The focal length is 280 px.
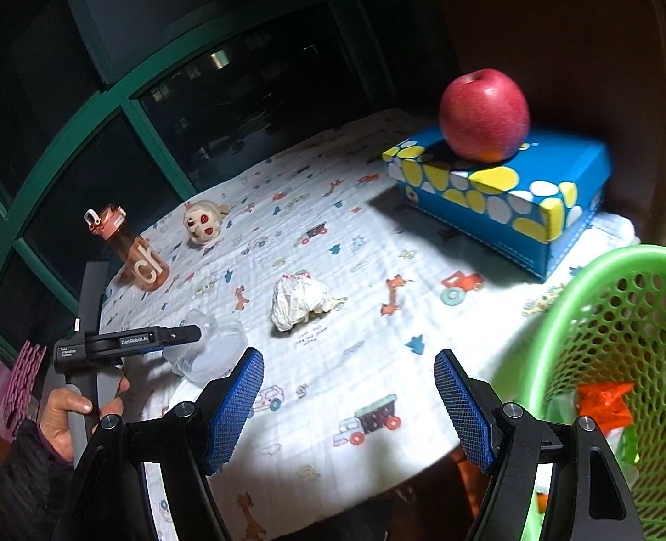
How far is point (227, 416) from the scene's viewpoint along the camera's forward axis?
0.078 metres

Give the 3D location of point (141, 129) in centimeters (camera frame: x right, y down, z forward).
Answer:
(-49.6, -36.3, 53.5)

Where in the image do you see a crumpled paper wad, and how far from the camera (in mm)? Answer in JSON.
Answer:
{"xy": [298, 299], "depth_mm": 264}

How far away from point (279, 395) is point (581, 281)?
0.267 metres

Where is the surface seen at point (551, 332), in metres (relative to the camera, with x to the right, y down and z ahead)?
(0.126, 0.035, 0.124)

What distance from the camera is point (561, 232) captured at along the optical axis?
0.529ft

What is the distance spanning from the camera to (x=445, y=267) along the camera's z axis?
0.266 m

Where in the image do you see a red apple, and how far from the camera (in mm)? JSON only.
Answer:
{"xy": [484, 113], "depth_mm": 173}

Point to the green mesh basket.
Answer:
(631, 377)

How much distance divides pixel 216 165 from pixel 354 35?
0.533 meters

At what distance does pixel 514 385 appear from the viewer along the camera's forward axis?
0.156 metres

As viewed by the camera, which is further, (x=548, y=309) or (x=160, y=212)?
(x=160, y=212)

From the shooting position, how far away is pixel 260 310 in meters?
0.345

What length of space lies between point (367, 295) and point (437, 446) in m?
0.165

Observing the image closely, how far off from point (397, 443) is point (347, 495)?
0.178 feet

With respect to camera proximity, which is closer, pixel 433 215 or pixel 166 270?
pixel 433 215

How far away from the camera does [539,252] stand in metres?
0.182

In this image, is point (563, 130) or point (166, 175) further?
point (166, 175)

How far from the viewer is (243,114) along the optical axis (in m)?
0.643

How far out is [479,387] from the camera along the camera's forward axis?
3.24 inches

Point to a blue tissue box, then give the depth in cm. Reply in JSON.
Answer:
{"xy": [498, 189], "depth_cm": 18.3}
